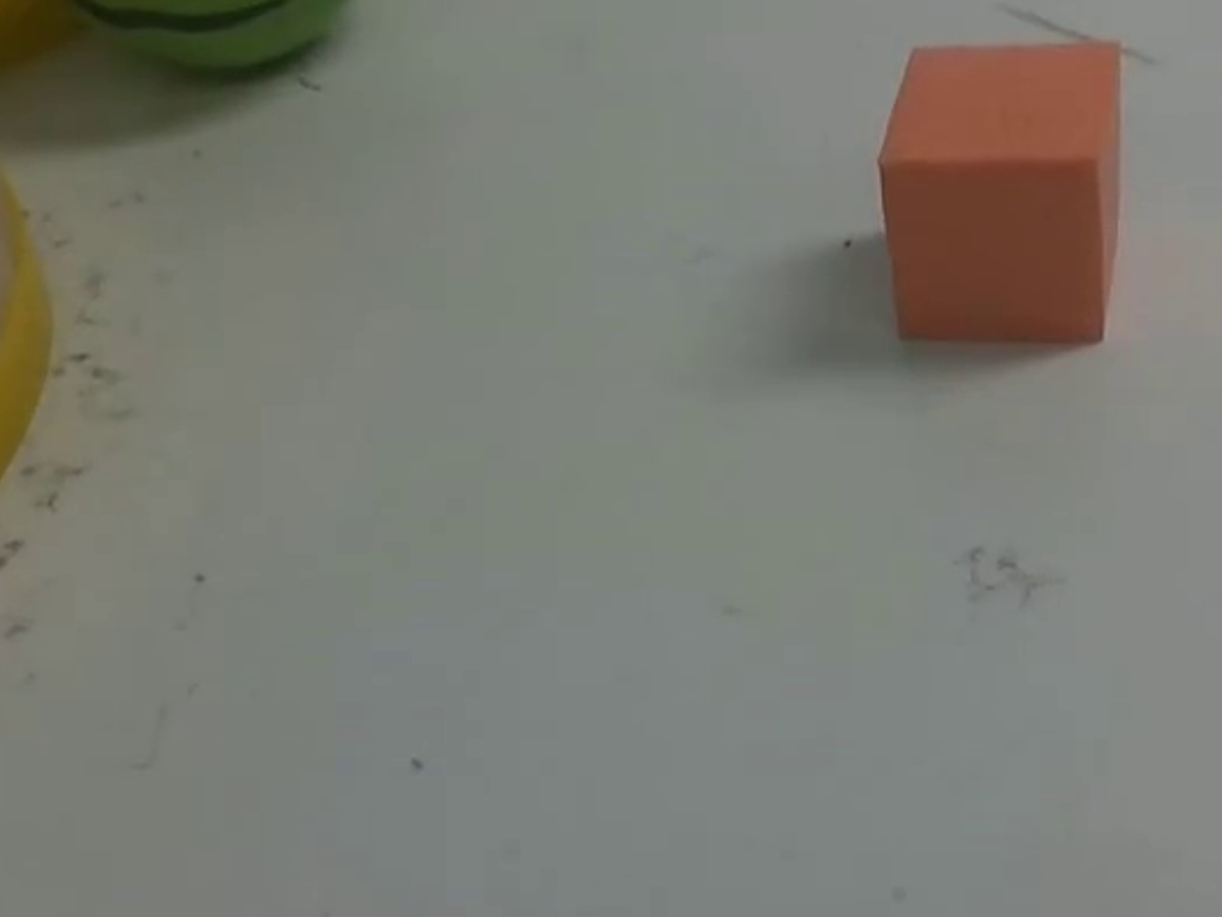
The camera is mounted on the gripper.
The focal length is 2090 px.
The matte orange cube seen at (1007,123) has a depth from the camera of 32.7 cm.
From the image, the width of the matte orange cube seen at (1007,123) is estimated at 3.6 cm.
